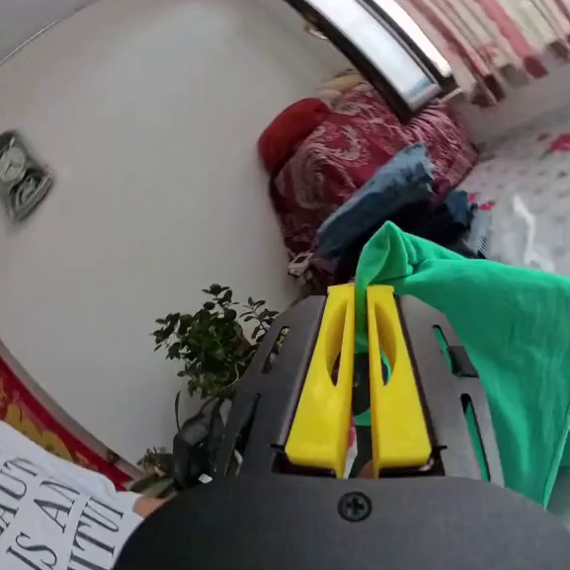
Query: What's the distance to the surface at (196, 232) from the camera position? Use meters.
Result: 1.305 m.
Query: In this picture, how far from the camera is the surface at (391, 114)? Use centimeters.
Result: 113.6 cm.
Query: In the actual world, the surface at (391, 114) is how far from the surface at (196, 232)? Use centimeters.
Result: 110.0 cm.
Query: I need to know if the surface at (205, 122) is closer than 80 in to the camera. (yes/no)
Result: Yes.
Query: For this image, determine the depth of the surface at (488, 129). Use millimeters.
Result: 1121 mm.
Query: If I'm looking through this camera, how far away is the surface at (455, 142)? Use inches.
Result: 45.6 in.
